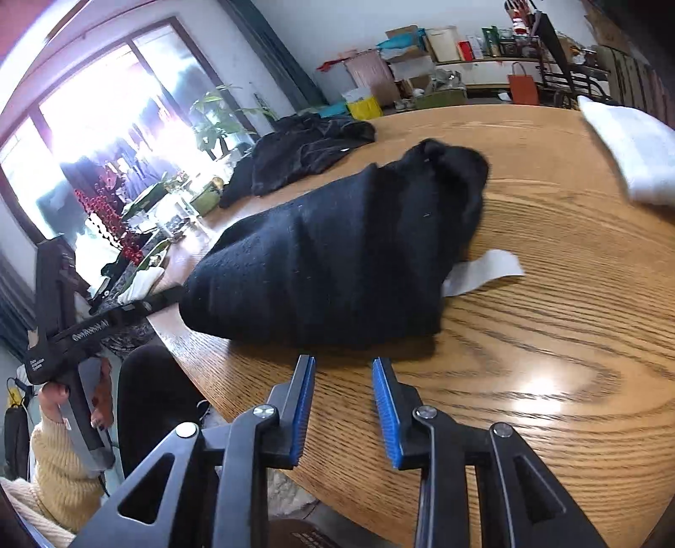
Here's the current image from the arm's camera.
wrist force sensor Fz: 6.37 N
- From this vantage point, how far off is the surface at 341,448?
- approximately 5 inches
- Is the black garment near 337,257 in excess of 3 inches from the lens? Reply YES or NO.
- YES
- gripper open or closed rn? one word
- Open
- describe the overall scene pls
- A gripper with blue-lined fingers points at a folded black cloth on a wooden table, with more dark fabric behind it and something white at the right edge. On the left, someone in a cream knit sleeve holds another black handheld device. Plants sit near a bright window, and the back of the room is cluttered with bags, boxes and other items.
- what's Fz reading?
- 6.37 N
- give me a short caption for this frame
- Gripper facing folded black cloth on table
